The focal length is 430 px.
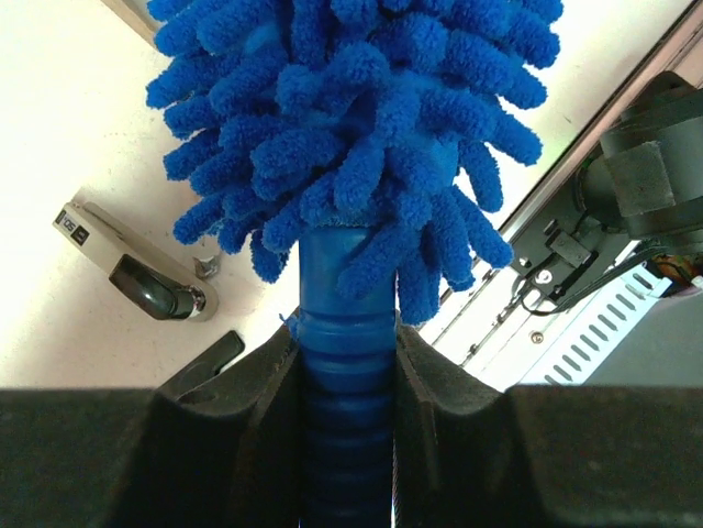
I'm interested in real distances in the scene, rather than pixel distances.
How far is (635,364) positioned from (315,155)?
0.37m

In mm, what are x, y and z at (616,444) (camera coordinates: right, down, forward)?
(20, 14, 32)

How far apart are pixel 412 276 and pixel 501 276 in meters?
0.28

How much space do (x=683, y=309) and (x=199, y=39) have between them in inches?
15.92

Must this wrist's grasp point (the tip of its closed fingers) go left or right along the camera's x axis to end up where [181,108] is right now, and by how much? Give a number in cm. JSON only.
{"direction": "left", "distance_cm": 3.8}

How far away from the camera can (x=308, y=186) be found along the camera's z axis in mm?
99

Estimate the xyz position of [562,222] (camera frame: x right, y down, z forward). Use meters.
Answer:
(0.171, -0.033, 0.348)

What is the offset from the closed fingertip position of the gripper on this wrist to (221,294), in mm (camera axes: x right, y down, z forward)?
(-114, 9, 233)

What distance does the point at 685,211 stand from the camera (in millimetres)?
219

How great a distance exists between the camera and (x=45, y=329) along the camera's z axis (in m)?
0.40

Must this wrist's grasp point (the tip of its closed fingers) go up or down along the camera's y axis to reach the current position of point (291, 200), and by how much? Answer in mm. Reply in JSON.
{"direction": "up", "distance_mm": 33}

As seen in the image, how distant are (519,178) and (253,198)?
309mm

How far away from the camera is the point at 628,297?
0.35 metres

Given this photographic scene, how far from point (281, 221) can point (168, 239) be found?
1.059 ft

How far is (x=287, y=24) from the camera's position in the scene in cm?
9.3

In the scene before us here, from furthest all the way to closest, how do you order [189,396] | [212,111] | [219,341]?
[219,341]
[212,111]
[189,396]

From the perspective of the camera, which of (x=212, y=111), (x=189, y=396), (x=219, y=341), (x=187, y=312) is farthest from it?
(x=219, y=341)

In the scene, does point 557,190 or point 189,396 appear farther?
point 557,190

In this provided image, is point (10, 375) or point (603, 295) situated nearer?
point (603, 295)

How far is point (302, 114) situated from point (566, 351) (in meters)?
0.34

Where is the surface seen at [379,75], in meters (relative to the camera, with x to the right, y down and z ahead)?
(0.006, -0.038, 0.086)

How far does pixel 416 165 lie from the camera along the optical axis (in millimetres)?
89

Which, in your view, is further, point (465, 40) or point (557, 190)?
point (557, 190)

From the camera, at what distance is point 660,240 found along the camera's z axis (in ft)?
0.81

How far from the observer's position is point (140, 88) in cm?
38.8

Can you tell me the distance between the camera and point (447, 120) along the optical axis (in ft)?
0.30

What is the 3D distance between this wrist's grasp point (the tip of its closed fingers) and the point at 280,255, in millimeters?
42
